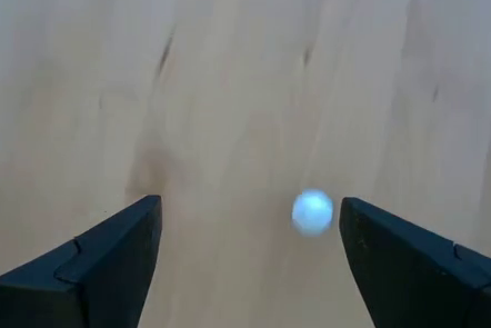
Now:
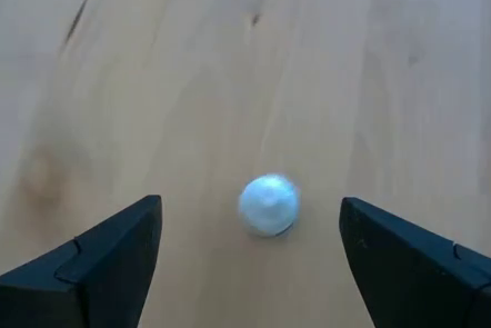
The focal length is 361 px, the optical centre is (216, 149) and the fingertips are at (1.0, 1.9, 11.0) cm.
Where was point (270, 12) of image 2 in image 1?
[318, 53]
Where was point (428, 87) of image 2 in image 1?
[446, 120]
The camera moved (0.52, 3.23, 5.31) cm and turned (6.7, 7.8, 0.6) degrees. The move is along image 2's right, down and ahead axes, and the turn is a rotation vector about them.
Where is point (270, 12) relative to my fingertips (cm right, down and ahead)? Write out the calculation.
Match in image 1: (318, 53)
Lens distortion: small
Corrected for the turn = (318, 53) rotated by (-6.7, -7.8, -0.6) degrees = (264, 98)
Parallax in y = 98 - 12 = 86 px
Pixels from centre = 98 - 149 = -51 px
Depth = (focal length · move down - pixels from centre · move ahead) / parallax = (361 · 3.23 - (-51) · 5.31) / 86 = (1166.03 - (-270.81)) / 86 = 1436.84 / 86 = 16.7 cm
Right of the camera = (x - centre x) · depth / focal length = (270 - 216) · 16.7 / 361 = 2.5 cm
Down from the camera = (y - centre y) · depth / focal length = (12 - 149) · 16.7 / 361 = -6.3 cm
Offset = (right, down, depth) - fingertips = (2.5, -6.3, 16.7) - (1.0, 1.9, 11.0) = (1.5, -8.2, 5.7) cm
Between the fingers? no
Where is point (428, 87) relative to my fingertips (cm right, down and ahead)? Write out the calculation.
Match in image 1: (446, 120)
Lens distortion: small
Corrected for the turn = (446, 120) rotated by (-6.7, -7.8, -0.6) degrees = (381, 161)
Parallax in y = 161 - 87 = 74 px
Pixels from centre = 161 - 149 = 12 px
Depth = (focal length · move down - pixels from centre · move ahead) / parallax = (361 · 3.23 - 12 · 5.31) / 74 = (1166.03 - 63.72) / 74 = 1102.31 / 74 = 14.9 cm
Right of the camera = (x - centre x) · depth / focal length = (428 - 216) · 14.9 / 361 = 8.8 cm
Down from the camera = (y - centre y) · depth / focal length = (87 - 149) · 14.9 / 361 = -2.6 cm
Offset = (right, down, depth) - fingertips = (8.8, -2.6, 14.9) - (1.0, 1.9, 11.0) = (7.8, -4.5, 3.9) cm
Between the fingers? no
